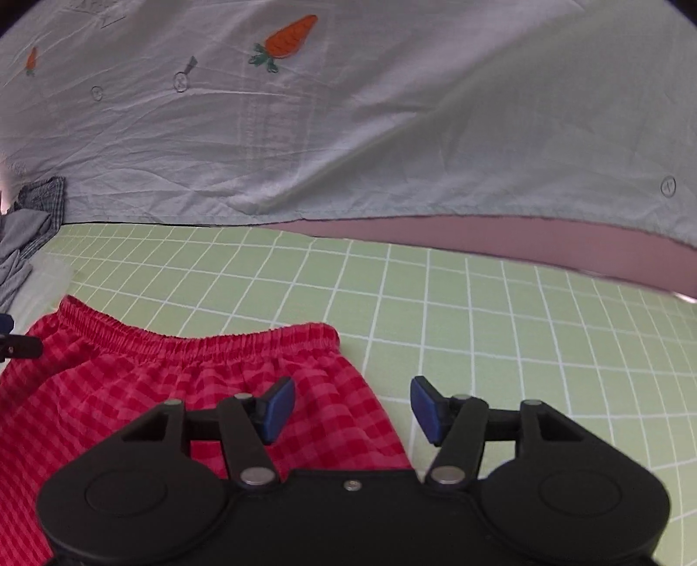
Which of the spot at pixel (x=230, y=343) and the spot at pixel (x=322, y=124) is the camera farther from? the spot at pixel (x=322, y=124)
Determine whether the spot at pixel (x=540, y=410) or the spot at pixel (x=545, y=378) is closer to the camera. the spot at pixel (x=540, y=410)
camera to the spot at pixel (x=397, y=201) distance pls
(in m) 0.304 m
